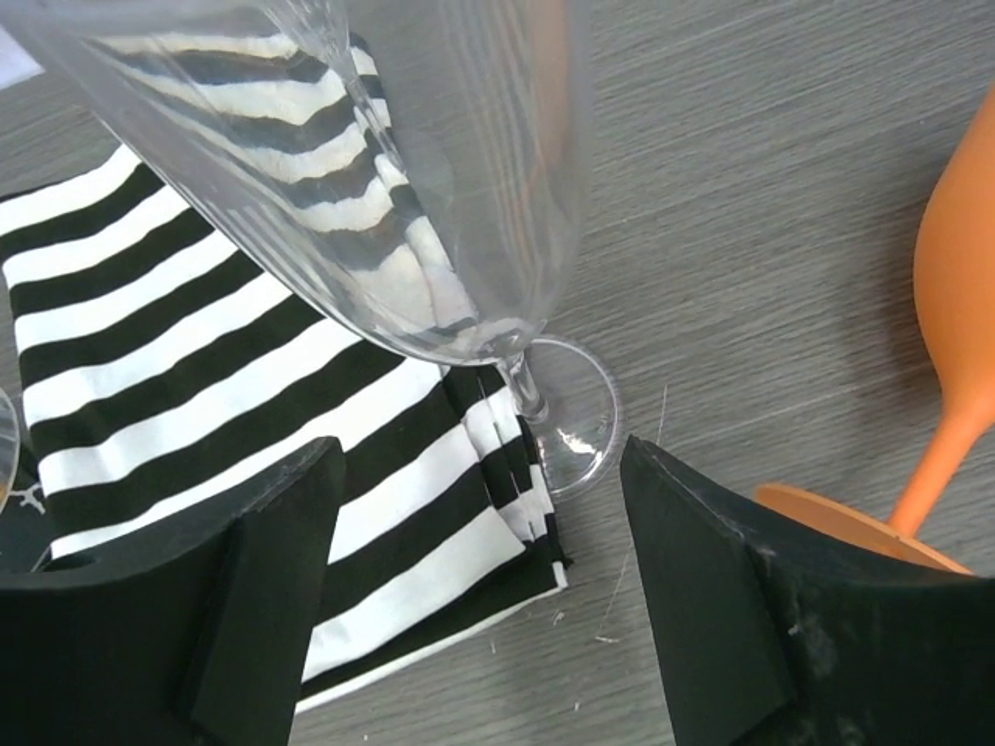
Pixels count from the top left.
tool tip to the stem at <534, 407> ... 7.5 centimeters
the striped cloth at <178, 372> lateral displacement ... left: 13.6 centimeters
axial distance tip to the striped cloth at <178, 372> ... 9.3 centimeters
